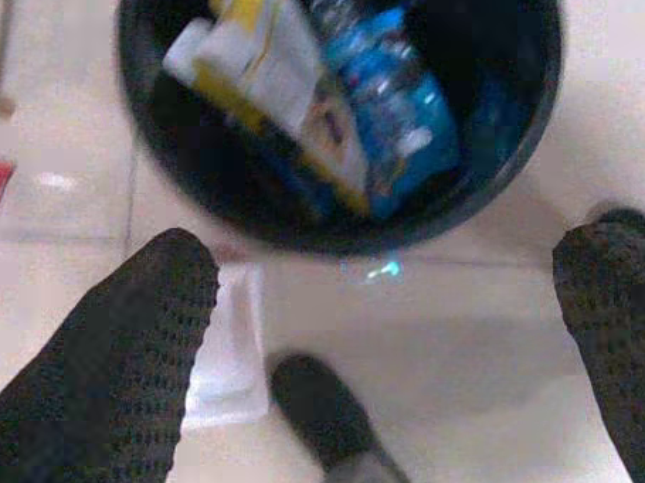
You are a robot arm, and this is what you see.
the camera and the blue plastic bottle at (393,111) less than 100 centimeters apart? yes
the camera and point (632,421) less than 10 centimeters apart? yes
the camera and point (462,459) less than 30 centimeters apart? no
the camera and point (75,119) less than 89 centimeters apart? yes
the camera and point (80,6) less than 35 centimeters apart? no
